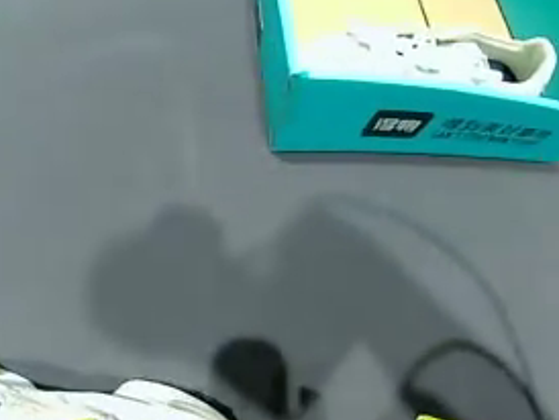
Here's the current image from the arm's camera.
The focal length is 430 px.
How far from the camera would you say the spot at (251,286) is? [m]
0.390
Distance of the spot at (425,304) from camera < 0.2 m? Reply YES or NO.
NO.
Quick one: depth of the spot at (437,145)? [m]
0.422
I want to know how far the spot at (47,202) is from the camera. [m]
0.385
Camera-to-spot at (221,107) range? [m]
0.433
